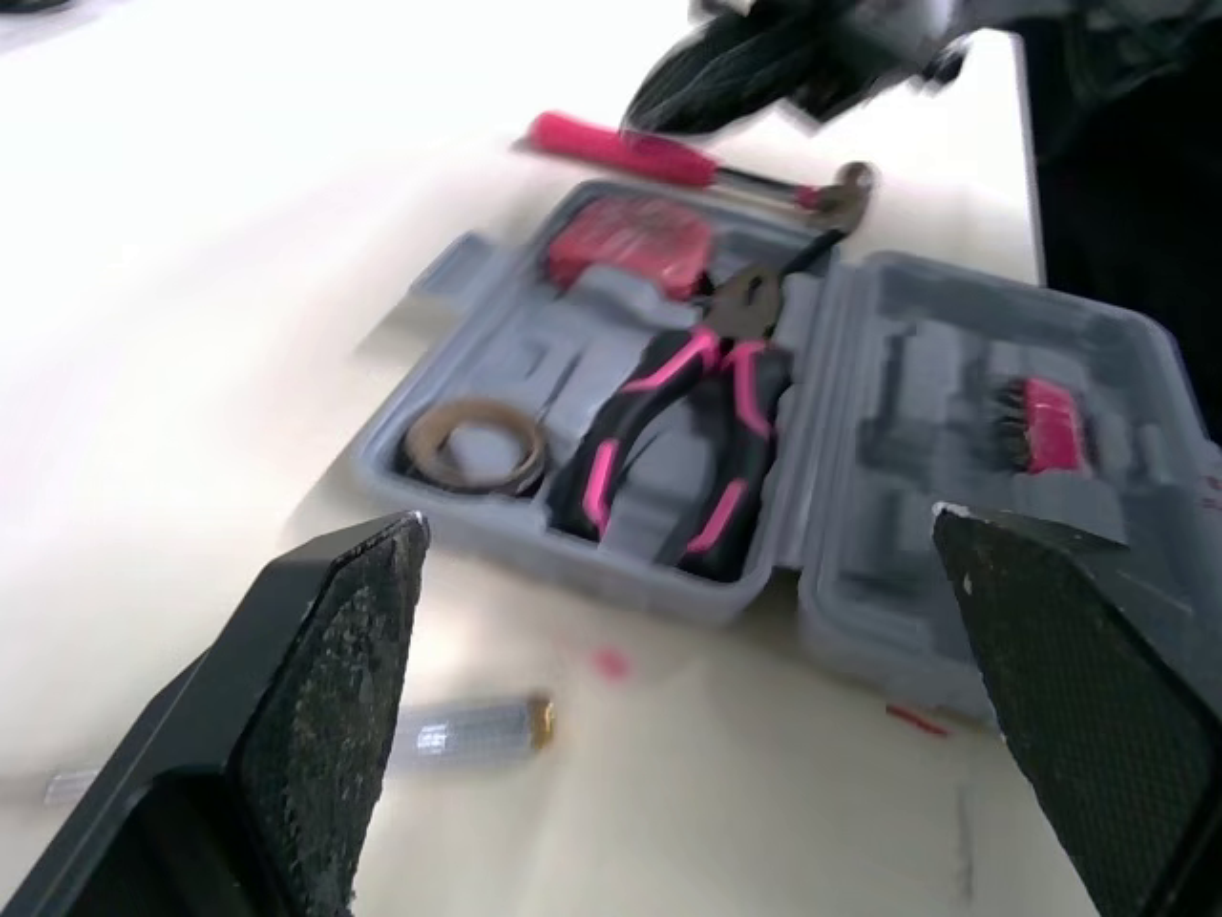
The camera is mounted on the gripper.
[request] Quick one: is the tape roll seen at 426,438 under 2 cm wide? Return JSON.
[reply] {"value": false}
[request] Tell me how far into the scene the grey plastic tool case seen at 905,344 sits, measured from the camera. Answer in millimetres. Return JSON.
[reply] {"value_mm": 278}
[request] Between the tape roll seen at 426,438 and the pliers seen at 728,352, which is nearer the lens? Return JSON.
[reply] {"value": "tape roll"}
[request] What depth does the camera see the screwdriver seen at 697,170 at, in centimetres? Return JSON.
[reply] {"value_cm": 36.9}
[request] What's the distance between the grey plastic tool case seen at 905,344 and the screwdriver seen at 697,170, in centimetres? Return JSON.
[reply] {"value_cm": 15.1}
